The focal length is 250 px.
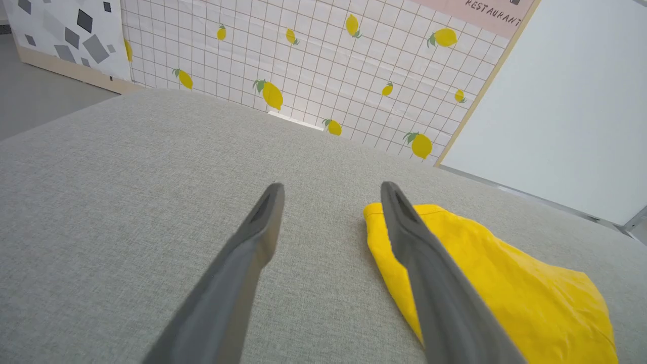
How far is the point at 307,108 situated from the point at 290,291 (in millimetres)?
810

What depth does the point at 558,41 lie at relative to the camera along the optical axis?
2.756ft

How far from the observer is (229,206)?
0.228 metres

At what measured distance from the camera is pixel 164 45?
34.23 inches

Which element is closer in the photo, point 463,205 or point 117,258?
point 117,258

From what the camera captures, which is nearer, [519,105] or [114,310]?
[114,310]

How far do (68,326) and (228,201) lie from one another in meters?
0.132

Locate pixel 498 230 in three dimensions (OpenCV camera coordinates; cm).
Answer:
(22.4, 7.5, 31.0)

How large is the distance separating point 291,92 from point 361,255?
0.782 m

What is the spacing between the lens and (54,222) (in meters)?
0.175

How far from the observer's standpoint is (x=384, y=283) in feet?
0.672

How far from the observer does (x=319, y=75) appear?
2.798 ft

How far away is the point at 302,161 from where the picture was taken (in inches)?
12.54

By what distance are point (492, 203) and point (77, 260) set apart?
1.579 feet

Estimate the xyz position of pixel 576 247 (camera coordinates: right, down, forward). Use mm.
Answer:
(367, 110, 339)

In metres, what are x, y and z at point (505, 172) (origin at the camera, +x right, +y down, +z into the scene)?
(0.856, 0.003, 1.138)

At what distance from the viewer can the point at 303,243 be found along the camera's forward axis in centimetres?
21.6

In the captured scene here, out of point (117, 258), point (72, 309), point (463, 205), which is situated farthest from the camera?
point (463, 205)

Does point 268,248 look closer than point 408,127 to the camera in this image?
Yes

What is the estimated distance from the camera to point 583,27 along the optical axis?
804 mm

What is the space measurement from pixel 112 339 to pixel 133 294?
0.085 feet

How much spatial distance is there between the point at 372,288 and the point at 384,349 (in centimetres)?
4.3

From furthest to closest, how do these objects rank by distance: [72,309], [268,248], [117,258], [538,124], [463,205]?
[538,124] → [463,205] → [117,258] → [72,309] → [268,248]
